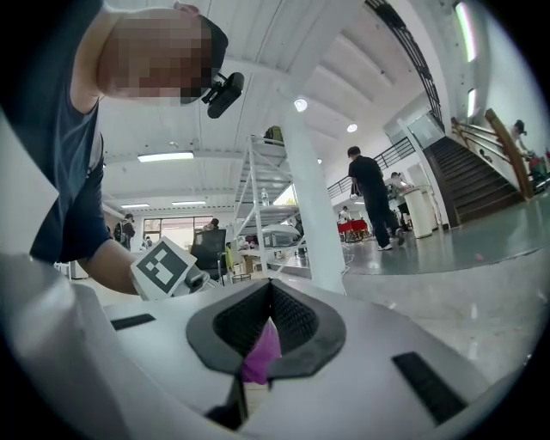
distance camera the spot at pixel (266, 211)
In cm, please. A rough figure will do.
136 centimetres
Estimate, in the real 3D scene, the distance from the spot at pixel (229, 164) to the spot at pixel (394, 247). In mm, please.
3836 millimetres
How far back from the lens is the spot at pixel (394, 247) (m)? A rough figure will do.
1.40 metres
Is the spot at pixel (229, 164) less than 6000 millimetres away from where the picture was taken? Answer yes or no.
Yes
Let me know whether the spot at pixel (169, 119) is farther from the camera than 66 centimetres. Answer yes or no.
Yes
